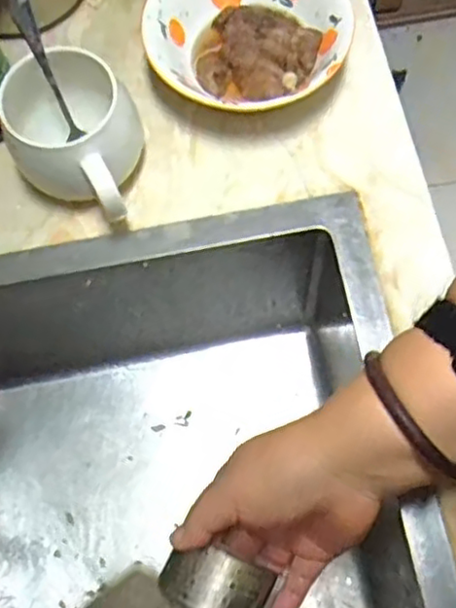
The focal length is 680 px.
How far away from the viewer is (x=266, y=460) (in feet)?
1.163

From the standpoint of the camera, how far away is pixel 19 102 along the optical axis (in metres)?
0.466

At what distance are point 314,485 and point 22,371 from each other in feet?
1.332

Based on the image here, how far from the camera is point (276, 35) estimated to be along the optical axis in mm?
516

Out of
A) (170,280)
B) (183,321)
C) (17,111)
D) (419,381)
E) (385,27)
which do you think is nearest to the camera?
(419,381)

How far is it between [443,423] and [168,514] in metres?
0.379

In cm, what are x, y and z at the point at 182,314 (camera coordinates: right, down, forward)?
(-4.0, 0.9, 59.5)

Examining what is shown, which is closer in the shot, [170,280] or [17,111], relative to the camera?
[17,111]

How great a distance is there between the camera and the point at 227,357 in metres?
0.658

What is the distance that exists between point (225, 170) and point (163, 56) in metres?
0.091

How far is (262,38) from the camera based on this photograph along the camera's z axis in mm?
514

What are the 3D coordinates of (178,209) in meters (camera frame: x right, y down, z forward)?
(-0.036, -0.069, 0.502)

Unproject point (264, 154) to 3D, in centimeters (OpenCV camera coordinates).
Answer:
(2.8, -11.3, 51.0)

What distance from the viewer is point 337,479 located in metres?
0.341

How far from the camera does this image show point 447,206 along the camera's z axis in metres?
1.275

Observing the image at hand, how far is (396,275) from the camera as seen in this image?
0.473 m

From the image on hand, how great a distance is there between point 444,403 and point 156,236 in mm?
255

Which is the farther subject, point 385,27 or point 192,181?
point 385,27

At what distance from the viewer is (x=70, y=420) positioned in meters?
0.654

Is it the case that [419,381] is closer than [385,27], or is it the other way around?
[419,381]

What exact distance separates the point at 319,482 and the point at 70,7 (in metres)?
0.434

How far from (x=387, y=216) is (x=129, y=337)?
0.263 metres

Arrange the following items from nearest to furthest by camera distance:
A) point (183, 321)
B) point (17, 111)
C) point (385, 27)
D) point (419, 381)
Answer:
1. point (419, 381)
2. point (17, 111)
3. point (183, 321)
4. point (385, 27)
